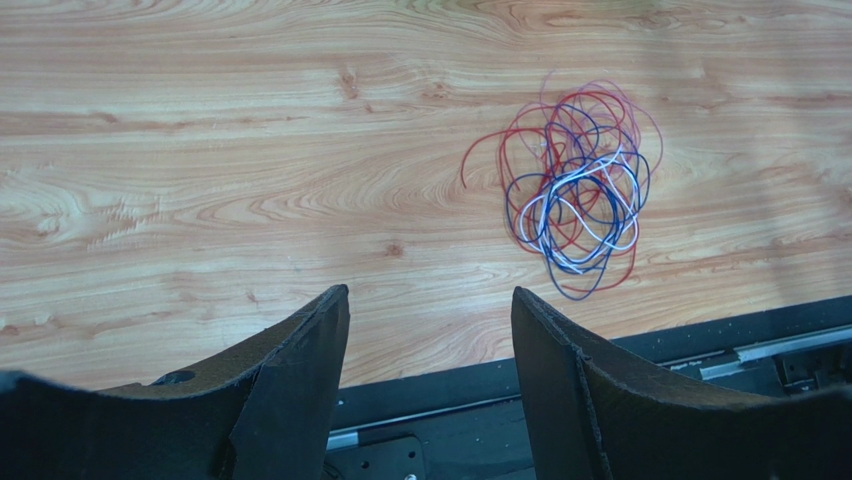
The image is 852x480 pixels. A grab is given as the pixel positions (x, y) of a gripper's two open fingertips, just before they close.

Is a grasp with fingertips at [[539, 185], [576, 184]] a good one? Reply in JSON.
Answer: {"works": false, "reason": "slips"}

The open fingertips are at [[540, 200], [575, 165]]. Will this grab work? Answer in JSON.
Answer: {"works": false, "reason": "slips"}

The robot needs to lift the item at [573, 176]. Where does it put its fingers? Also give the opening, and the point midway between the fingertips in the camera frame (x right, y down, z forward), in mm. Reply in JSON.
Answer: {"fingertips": [[542, 174], [567, 197]], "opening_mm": 36, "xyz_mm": [127, -60, 449]}

